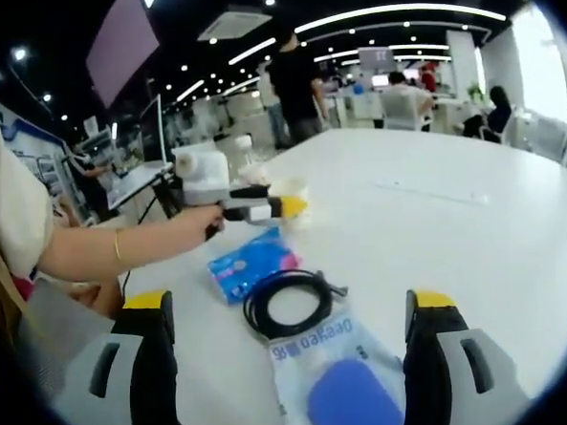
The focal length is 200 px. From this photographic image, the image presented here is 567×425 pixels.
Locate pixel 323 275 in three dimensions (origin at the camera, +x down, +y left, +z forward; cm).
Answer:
(8.7, -5.5, 26.7)

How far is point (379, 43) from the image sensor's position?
3.542 metres

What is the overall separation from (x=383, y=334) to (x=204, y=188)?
0.281 m

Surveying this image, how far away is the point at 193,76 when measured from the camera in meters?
3.908

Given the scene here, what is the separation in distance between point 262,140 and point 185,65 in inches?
106.33

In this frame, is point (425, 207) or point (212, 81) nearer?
point (425, 207)

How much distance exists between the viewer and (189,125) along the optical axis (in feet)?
14.410

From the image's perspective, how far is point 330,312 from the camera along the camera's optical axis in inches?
8.05

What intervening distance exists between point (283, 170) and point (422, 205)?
44.7 centimetres

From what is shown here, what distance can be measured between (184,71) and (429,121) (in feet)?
16.355

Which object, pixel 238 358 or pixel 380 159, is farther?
pixel 380 159

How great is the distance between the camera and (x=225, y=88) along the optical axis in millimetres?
4301

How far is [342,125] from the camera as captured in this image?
3594 mm

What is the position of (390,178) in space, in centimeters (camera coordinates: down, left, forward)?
(-8.4, -26.7, 45.2)

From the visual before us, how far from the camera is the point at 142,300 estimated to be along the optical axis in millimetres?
75

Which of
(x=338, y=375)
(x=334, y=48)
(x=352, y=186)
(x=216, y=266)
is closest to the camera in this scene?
(x=338, y=375)

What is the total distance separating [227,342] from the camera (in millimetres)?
210
